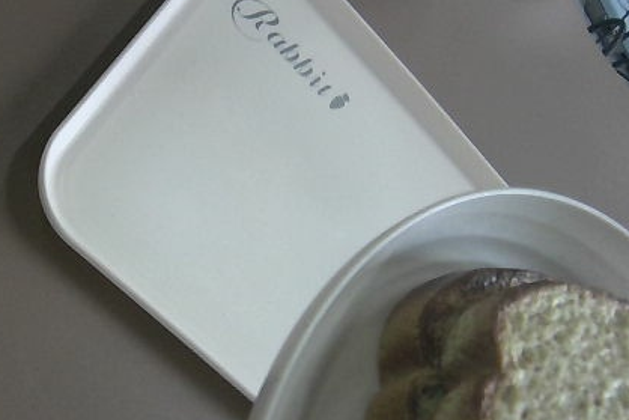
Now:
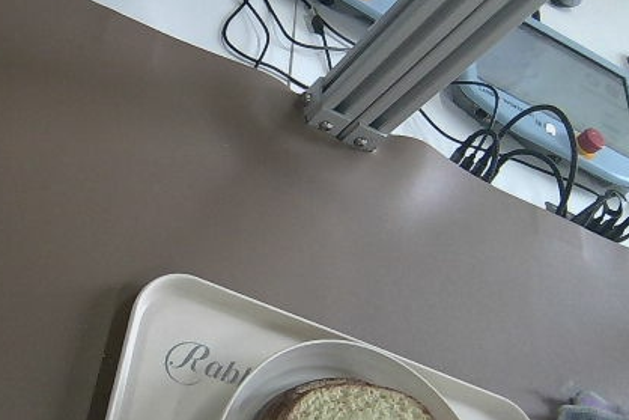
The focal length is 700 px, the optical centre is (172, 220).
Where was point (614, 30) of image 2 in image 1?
out of view
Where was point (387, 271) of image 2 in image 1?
[475, 60]
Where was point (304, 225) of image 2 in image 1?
out of view
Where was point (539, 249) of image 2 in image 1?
[627, 129]
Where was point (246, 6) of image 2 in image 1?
out of view
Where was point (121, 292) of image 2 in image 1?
out of view
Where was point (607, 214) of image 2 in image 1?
out of view
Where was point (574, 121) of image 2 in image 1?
out of view
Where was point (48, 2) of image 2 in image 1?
out of view
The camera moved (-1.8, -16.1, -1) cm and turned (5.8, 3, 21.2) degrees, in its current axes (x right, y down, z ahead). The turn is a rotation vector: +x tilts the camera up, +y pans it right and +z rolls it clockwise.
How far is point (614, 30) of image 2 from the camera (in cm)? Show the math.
In image 1: out of view, so can't triangulate
Depth by eye ≈ 100.6 cm
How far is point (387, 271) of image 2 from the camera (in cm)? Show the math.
In image 1: (475, 60)
Lens distortion: small
Corrected for the turn = (475, 60) rotated by (-5.8, -3, -21.2) degrees = (365, 47)
Shift in y = 47 − 271 = -224 px
Pixels from centre = 47 − 220 = -173 px
Depth = (focal length × move down − pixels from centre × move ahead) / shift = (700 × (-16.1) − (-173) × (-1)) / (-224) = (-11270 − 173) / (-224) = -11443 / (-224) = 51.1 cm
